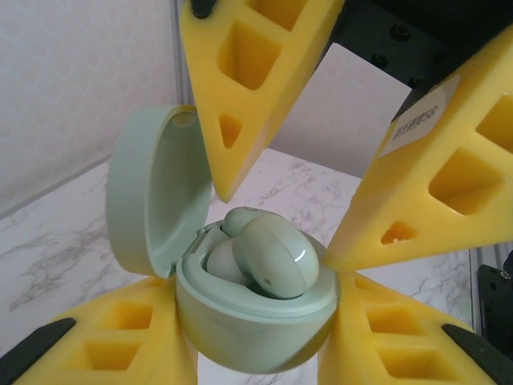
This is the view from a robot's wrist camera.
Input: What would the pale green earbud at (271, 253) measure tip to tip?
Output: 0.021 m.
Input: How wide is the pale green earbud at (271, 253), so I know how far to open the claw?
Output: 0.015 m.
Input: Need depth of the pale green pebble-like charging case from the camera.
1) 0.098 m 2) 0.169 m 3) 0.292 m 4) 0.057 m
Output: 4
